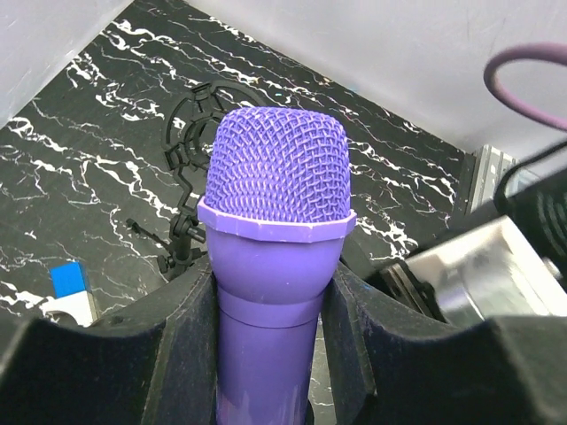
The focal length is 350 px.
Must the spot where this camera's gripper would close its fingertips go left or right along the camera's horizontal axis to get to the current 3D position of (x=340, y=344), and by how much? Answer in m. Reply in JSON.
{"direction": "right", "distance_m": 0.020}

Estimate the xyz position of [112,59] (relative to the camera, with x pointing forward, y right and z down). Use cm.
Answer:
(58.3, -28.0, -26.4)

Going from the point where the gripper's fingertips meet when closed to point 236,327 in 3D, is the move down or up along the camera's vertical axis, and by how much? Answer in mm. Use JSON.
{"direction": "down", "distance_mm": 19}

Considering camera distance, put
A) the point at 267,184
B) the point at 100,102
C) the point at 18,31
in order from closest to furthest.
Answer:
1. the point at 267,184
2. the point at 18,31
3. the point at 100,102

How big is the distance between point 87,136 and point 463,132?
69.3cm

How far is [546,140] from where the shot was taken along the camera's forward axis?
0.655 m

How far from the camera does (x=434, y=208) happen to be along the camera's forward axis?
629mm

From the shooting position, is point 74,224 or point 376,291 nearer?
point 376,291

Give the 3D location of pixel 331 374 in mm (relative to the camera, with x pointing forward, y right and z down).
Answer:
(114, 18, 53)

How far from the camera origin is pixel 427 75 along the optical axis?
2.041 ft

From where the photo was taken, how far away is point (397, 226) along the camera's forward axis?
0.597m

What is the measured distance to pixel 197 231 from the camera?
0.310m

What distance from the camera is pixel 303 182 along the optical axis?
9.6 cm

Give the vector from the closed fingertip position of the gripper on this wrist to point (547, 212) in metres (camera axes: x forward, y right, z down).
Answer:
(0.006, 0.125, -0.019)

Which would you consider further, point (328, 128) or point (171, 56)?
point (171, 56)

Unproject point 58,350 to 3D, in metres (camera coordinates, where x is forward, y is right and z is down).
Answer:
(0.039, -0.025, 0.016)

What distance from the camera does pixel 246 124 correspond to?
0.312 ft

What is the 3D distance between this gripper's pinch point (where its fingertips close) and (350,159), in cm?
50.7

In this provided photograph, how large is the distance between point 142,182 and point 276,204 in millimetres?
470

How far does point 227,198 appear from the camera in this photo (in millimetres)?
98

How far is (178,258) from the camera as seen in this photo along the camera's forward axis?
396 mm

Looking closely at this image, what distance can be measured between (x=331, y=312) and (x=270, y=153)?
0.182 ft

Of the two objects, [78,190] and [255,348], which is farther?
[78,190]

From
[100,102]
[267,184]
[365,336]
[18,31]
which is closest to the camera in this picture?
[365,336]

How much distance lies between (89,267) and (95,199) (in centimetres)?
9.9

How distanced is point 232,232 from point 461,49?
62.8 cm

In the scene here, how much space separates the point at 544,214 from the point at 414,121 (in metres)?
0.589
